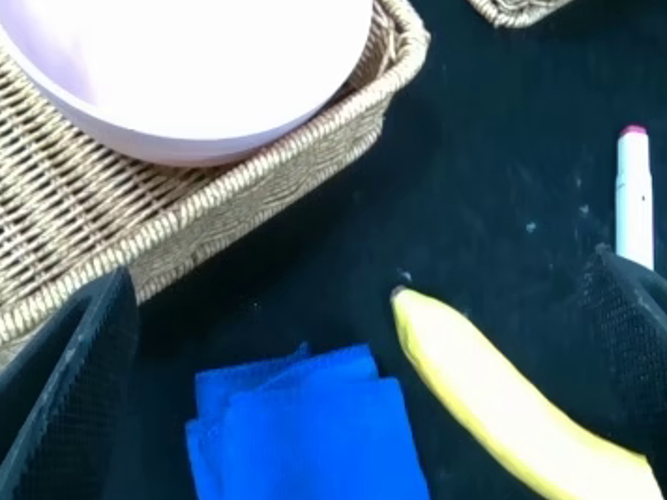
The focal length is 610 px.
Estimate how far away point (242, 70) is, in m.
0.284
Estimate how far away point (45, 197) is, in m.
0.271
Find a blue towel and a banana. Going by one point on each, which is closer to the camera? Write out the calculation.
Blue towel: at (308, 472), depth: about 23.2 cm
Banana: at (591, 476), depth: about 26.3 cm
Depths: 23.2 < 26.3
Answer: blue towel
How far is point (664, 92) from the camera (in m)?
0.362
